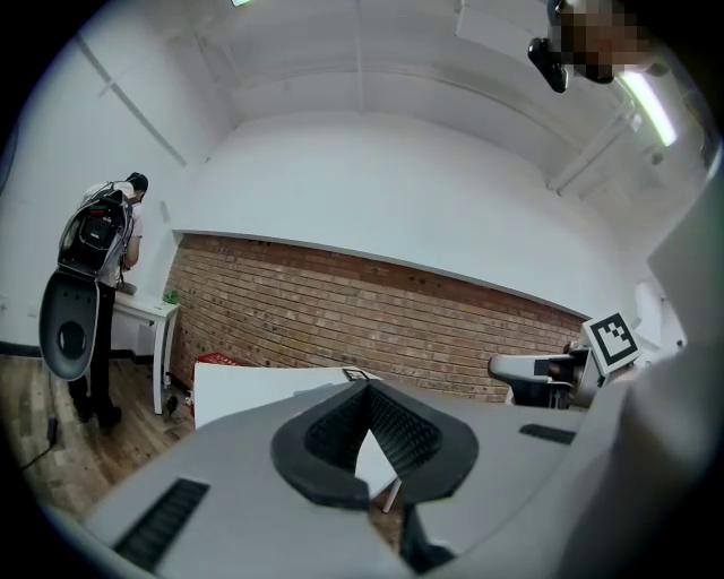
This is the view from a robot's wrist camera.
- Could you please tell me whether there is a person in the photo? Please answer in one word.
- Yes
- Looking at this photo, what's the depth of the table @ [255, 387]? No need to be exact.
- I'd estimate 434 mm.
- Hey, which is nearer the camera, point [446, 374] or point [505, 167]?
- Point [446, 374], by the look of it.
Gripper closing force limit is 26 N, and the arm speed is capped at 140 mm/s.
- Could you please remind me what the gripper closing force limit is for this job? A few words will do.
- It is 26 N.
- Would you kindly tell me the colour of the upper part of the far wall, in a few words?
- It is white.
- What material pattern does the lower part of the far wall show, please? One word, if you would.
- Brick
